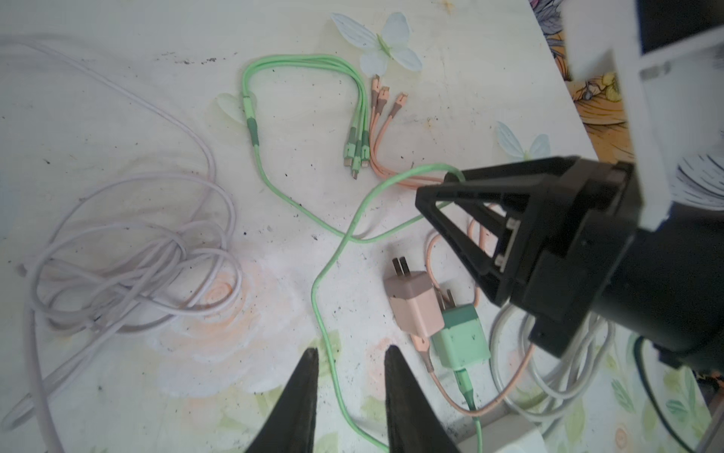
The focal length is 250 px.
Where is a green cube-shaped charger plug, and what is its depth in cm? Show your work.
Position in the image: (458, 342)
Edges: (434, 347), (482, 329)
Apparent span = sqrt((482 - 434)**2 + (347 - 329)**2) = 51 px
Real span ~ 4.7 cm
Distance = focal length * real span / apparent span = 250 * 4.7 / 51 = 23.0 cm
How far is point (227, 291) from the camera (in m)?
0.199
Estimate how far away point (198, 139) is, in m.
0.214
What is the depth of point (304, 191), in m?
0.237
